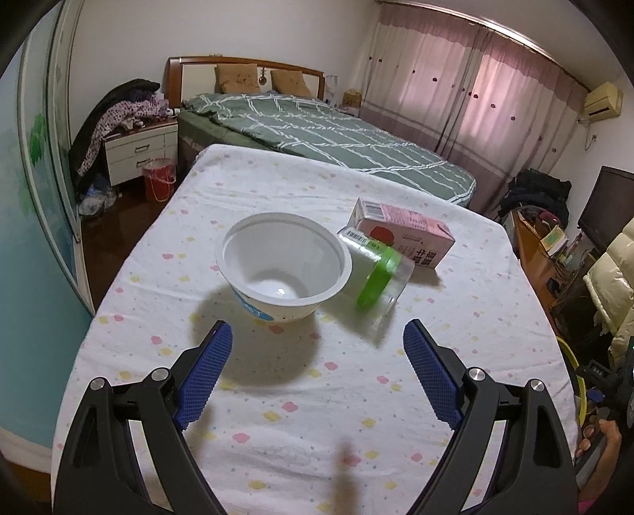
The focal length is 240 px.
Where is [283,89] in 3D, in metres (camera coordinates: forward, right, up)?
(2.062, -0.319, 1.778)

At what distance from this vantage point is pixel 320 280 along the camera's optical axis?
196 millimetres

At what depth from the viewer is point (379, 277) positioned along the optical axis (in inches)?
7.38

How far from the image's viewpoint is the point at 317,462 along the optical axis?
0.113 metres

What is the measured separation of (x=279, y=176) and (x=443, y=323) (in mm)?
294

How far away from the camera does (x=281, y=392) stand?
0.474 ft

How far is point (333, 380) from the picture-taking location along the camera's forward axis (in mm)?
159

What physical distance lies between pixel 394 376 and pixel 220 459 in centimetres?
14.0

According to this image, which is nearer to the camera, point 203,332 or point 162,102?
point 203,332

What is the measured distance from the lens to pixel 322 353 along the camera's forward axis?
0.570 feet

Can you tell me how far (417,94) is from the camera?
2.377 metres

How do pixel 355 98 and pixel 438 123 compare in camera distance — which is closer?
pixel 438 123

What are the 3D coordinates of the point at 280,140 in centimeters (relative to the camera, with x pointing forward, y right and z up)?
(110.3, -16.7, 60.1)

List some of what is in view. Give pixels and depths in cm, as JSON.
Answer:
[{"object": "green lid", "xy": [377, 273], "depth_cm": 18.8}, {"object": "green bed", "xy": [317, 135], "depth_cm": 136.0}, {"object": "white dotted cloth", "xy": [277, 396], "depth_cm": 14.2}, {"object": "pink carton", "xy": [404, 234], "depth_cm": 24.9}, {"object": "white plastic bowl", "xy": [283, 262], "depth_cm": 21.4}]

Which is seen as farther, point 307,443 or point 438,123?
point 438,123

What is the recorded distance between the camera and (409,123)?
8.613ft

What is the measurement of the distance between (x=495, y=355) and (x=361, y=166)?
1010mm

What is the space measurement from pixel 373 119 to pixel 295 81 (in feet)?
4.312
